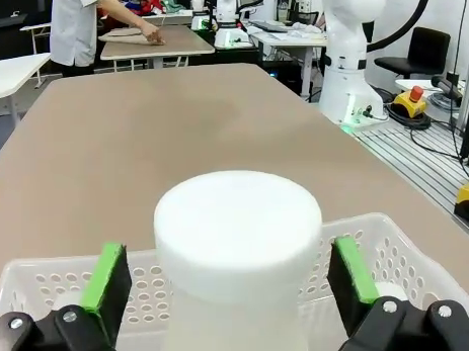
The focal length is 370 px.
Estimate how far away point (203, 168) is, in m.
0.498
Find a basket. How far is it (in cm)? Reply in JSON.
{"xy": [30, 285], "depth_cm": 21.6}
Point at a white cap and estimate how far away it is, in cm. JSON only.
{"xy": [237, 233], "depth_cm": 9.9}
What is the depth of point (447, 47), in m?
2.625
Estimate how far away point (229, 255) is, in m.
0.091
